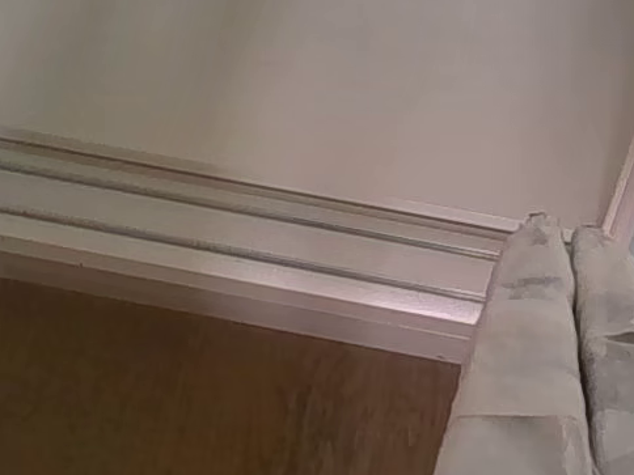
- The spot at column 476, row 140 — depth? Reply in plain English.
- Around 0.712 metres.
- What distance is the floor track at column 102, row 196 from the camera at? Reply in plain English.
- 0.725 metres from the camera.
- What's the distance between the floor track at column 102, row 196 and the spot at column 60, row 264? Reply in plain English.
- They're about 0.066 metres apart.
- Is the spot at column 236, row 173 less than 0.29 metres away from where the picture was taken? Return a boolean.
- False
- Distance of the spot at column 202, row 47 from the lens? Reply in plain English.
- The depth is 0.785 metres.
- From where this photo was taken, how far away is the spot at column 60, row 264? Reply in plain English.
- Looks like 0.735 metres.
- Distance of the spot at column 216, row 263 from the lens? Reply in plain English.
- It's 0.688 metres away.
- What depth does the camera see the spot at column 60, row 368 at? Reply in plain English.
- It's 0.724 metres away.
